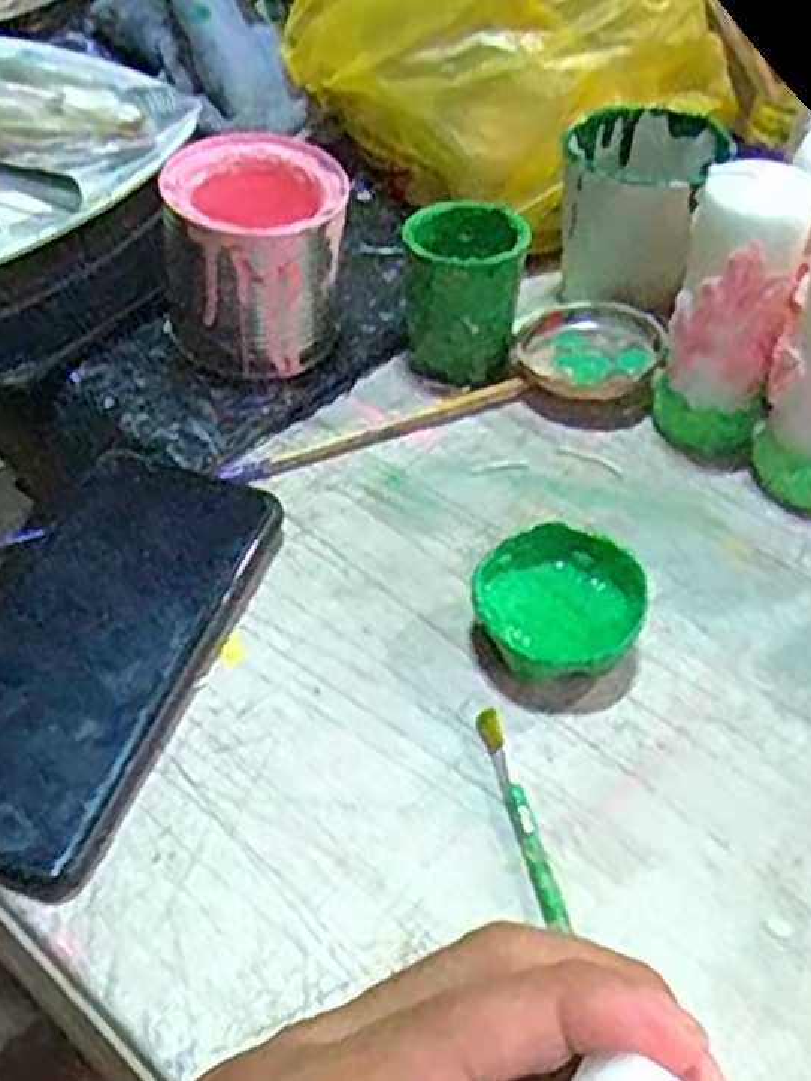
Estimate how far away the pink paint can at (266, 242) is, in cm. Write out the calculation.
Endpoints: (253, 132), (253, 382)
True size: about 10.2 cm
Size in the image = 382 - 132 = 250 px
Focal length: about 1120 px
Distance = focal length * true size / size in the image = 1120 * 10.2 / 250 = 45.7 cm
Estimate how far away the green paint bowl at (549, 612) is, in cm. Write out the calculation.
Endpoints: (471, 602), (648, 602)
True size: about 5.9 cm
Size in the image = 648 - 471 = 177 px
Distance = focal length * true size / size in the image = 1120 * 5.9 / 177 = 37.3 cm
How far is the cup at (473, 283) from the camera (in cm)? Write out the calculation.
Endpoints: (462, 201), (462, 388)
True size: about 7.8 cm
Size in the image = 388 - 201 = 187 px
Distance = focal length * true size / size in the image = 1120 * 7.8 / 187 = 46.7 cm
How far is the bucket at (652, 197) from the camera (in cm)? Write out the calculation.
Endpoints: (650, 106), (650, 312)
True size: about 9.0 cm
Size in the image = 312 - 106 = 206 px
Distance = focal length * true size / size in the image = 1120 * 9.0 / 206 = 48.9 cm
